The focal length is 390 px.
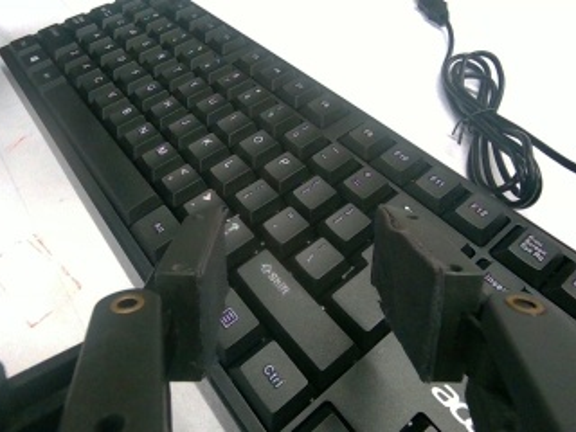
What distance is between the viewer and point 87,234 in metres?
0.173

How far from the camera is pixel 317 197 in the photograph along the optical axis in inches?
6.17

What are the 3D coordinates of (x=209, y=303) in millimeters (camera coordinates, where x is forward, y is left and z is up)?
(80, 16, -18)

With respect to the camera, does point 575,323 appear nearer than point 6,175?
Yes

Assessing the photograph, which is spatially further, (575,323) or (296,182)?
(296,182)

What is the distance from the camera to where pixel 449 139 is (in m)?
0.211

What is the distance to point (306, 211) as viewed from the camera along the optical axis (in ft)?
0.506

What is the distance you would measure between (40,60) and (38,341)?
0.175m

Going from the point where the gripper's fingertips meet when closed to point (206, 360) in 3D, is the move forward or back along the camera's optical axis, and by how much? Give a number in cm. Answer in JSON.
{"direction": "back", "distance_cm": 3.5}

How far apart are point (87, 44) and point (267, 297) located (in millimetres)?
209

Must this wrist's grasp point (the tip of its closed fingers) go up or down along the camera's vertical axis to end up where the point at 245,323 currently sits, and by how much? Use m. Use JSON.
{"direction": "down", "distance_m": 0.029}

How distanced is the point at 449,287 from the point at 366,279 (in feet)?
0.216

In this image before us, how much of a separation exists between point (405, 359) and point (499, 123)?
13.1cm

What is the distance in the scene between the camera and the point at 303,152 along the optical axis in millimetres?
173

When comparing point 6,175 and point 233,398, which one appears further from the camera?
point 6,175

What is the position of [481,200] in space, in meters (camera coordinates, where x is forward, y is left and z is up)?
(0.155, -0.074, 0.006)

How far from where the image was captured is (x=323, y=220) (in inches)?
6.08

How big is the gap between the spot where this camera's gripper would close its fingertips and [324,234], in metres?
0.039

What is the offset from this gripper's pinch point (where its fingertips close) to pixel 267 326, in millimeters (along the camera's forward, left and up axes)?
(18, 9, -31)

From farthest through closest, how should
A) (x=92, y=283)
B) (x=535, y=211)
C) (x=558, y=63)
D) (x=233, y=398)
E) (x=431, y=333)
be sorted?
1. (x=558, y=63)
2. (x=535, y=211)
3. (x=92, y=283)
4. (x=233, y=398)
5. (x=431, y=333)

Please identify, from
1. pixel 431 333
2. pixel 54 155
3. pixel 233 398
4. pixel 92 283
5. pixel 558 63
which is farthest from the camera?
pixel 558 63

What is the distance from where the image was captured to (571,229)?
0.176 metres

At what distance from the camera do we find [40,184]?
0.628 feet

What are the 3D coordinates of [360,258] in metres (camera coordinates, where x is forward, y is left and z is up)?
(0.143, -0.026, -0.015)

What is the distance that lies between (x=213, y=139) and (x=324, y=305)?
0.302ft

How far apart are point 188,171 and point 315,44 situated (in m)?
0.154

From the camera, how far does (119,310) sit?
6.6 centimetres
